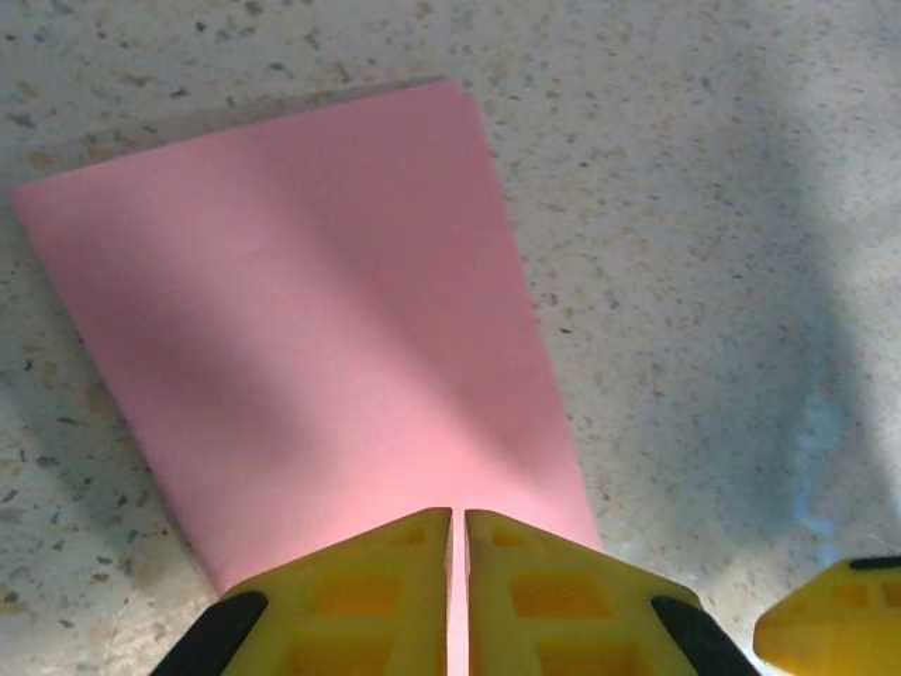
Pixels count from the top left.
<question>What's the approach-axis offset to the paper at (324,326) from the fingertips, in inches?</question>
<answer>1.6 inches.</answer>
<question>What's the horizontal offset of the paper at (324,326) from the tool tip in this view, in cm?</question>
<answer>3.0 centimetres left.</answer>
